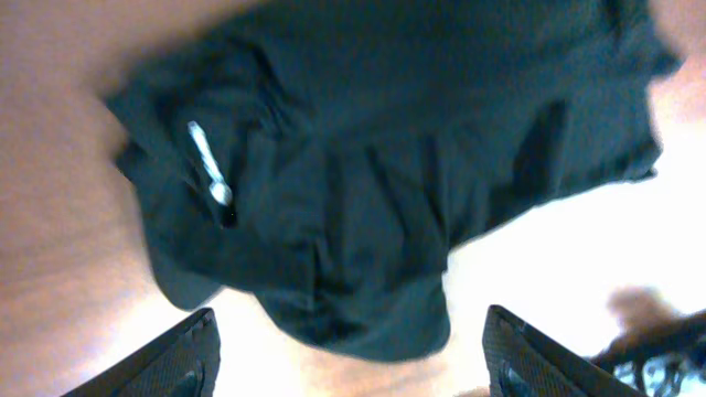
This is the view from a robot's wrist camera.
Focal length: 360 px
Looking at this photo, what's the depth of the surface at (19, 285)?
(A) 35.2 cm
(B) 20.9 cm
A
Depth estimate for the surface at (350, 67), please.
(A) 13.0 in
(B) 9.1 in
A
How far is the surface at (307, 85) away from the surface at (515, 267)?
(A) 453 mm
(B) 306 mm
B
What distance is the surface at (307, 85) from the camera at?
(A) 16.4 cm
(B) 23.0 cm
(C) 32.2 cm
C
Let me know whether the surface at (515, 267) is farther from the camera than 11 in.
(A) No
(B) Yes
B
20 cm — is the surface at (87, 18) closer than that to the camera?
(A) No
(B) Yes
A
